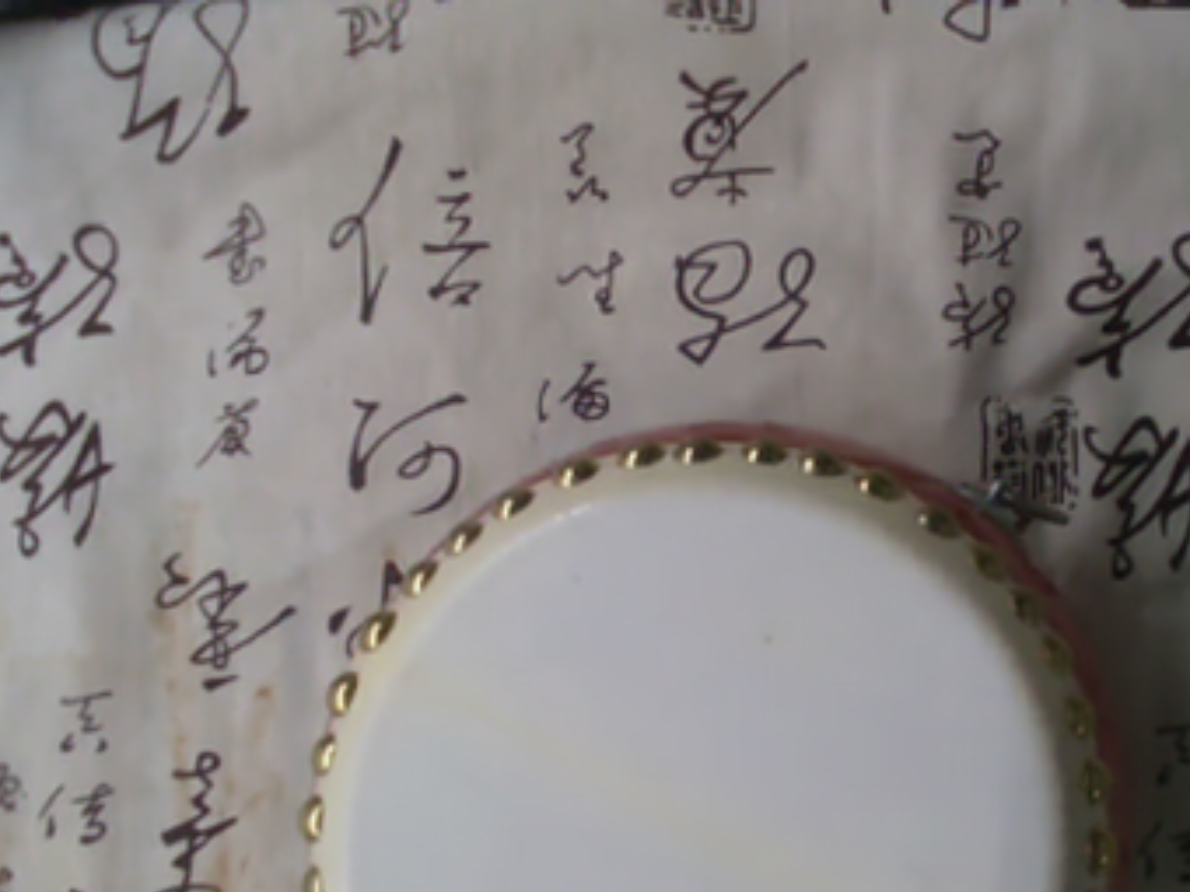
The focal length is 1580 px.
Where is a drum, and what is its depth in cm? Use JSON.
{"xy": [708, 799], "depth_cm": 31.0}
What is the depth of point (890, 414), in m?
0.42
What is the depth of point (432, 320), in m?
0.44
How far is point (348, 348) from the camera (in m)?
0.44
